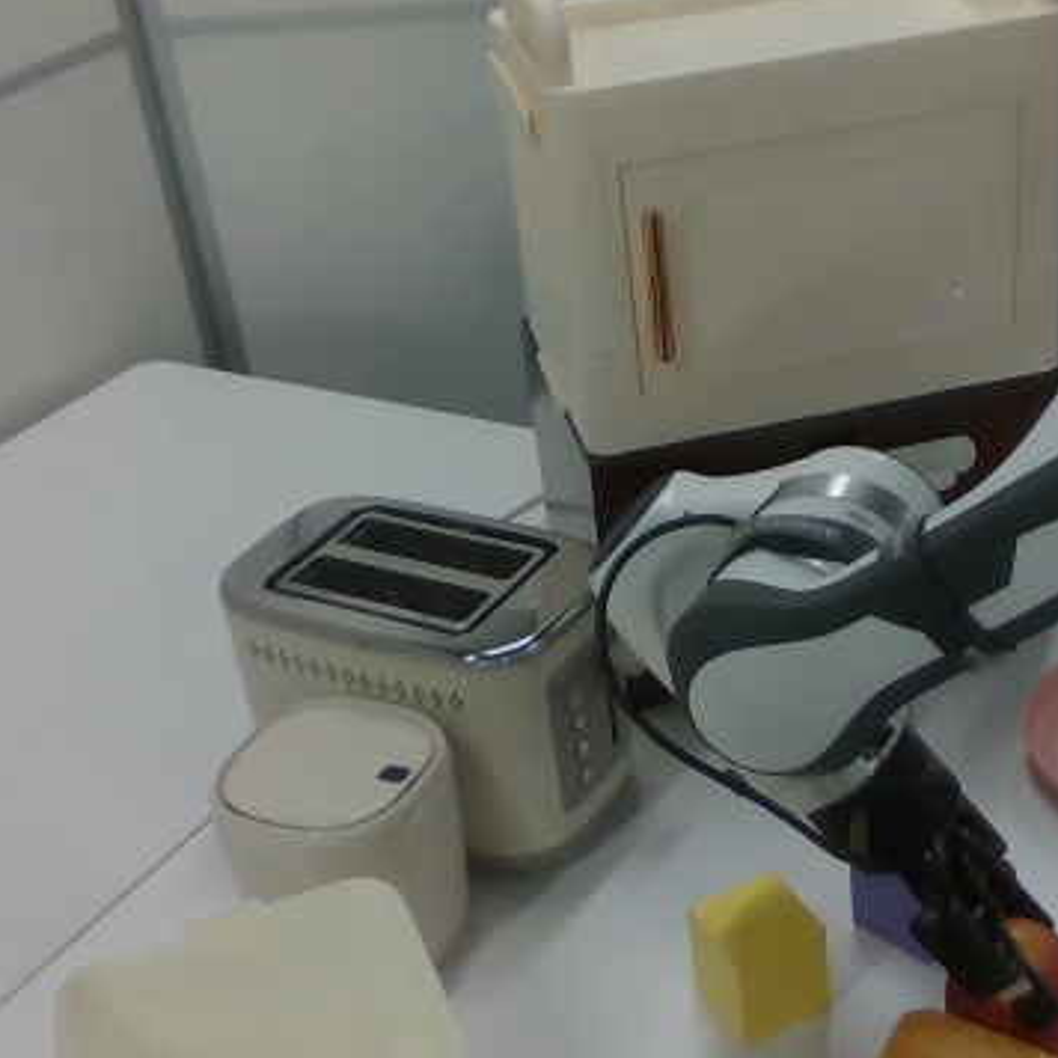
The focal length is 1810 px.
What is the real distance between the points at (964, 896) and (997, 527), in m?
0.302
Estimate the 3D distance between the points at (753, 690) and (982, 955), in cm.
24.0
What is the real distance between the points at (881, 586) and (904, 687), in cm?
5.0
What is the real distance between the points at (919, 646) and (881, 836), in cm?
21.6
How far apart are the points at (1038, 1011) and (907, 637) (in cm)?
31.0
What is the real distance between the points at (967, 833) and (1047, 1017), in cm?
10.4
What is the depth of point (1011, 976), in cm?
92.7
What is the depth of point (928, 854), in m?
0.940
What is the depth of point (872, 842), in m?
0.940
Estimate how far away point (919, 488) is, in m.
0.861
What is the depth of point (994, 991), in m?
0.933
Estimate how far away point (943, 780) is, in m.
0.949
